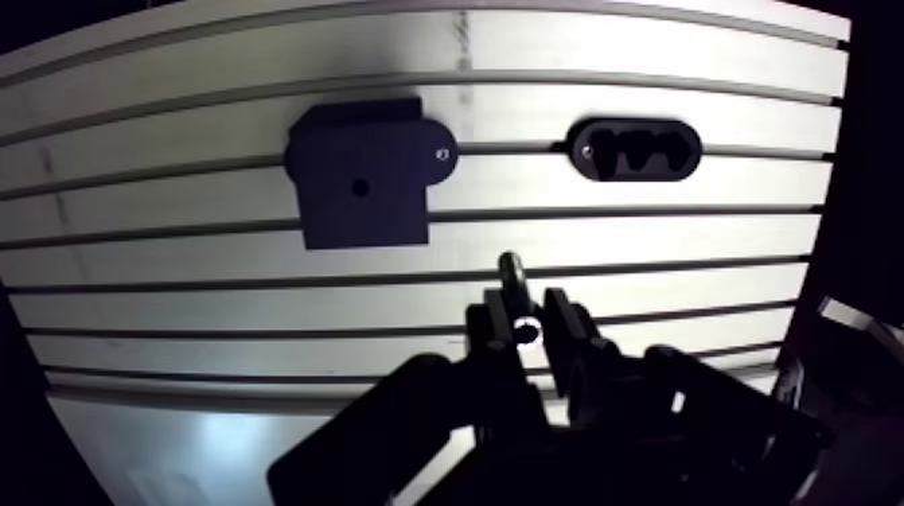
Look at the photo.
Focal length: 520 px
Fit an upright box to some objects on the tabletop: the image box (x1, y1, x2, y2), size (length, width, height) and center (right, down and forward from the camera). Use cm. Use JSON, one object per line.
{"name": "black oval socket holder", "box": [285, 98, 457, 249], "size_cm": [9.5, 7.6, 7.1], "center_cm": [-4.4, -5.5, 31.5]}
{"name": "black oval socket holder", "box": [566, 118, 702, 182], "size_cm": [9.9, 4.0, 3.9], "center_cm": [12.8, -7.2, 33.3]}

